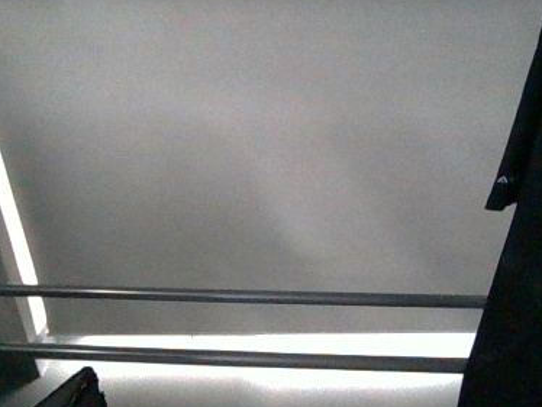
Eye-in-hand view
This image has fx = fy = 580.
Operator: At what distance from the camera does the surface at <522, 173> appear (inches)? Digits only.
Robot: 29.4
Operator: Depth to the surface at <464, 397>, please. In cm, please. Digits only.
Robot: 82.8
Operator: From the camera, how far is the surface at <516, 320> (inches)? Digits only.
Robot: 29.6
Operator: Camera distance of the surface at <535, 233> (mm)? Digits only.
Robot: 721
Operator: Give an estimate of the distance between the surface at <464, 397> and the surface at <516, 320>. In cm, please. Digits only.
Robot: 15.7
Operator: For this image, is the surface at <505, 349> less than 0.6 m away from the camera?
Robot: Nope.
